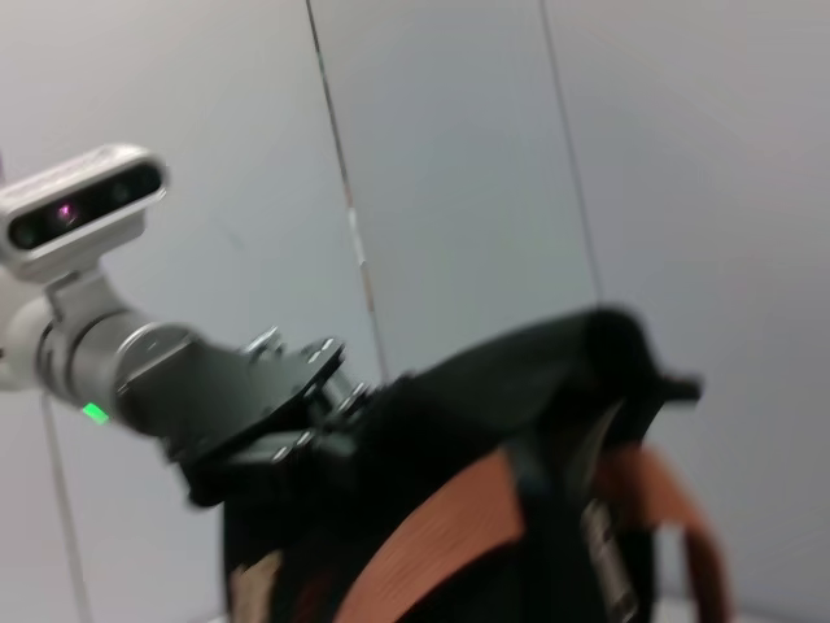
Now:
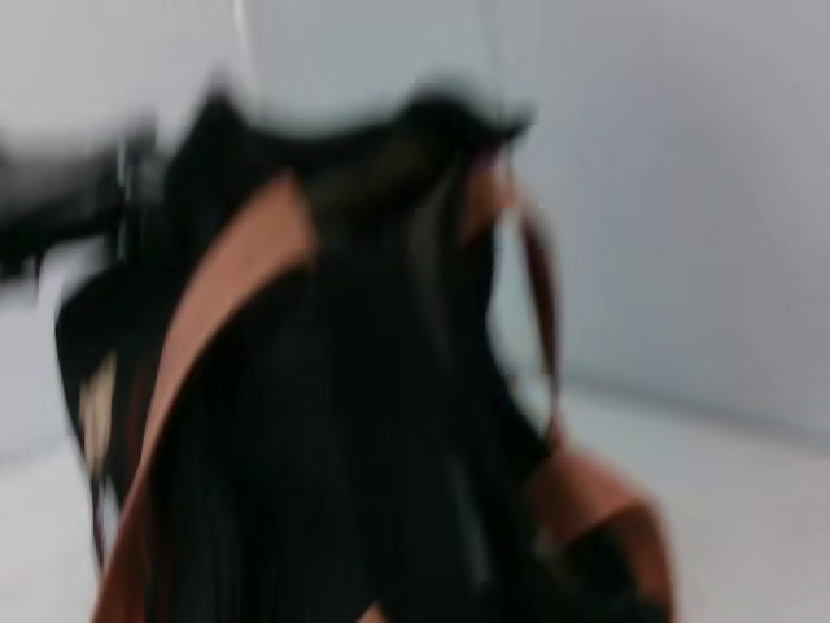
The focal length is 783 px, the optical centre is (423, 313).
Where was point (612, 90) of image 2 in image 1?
[710, 321]
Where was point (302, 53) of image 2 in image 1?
[411, 285]
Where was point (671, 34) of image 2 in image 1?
[764, 273]
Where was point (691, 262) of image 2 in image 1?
[803, 489]
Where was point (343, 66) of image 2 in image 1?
[448, 296]
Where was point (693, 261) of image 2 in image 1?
[804, 488]
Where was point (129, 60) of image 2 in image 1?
[258, 289]
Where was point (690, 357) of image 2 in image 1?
[809, 590]
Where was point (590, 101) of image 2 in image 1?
[688, 331]
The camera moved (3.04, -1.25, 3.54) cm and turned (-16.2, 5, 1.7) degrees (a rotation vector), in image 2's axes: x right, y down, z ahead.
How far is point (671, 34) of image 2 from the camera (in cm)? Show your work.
Match in image 1: (764, 273)
Lens distortion: small
Without the rotation = (764, 273) rotated by (16.2, -5, -1.7) degrees = (697, 37)
Disparity in x = 697 − 671 = 26 px
Pixels from centre = 697 − 423 = 274 px
Depth = (focal length × move right − pixels from centre × move ahead) / disparity = (783 × 3.04 − 274 × 3.54) / 26 = (2380.32 − 969.96) / 26 = 1410.36 / 26 = 54.2 cm
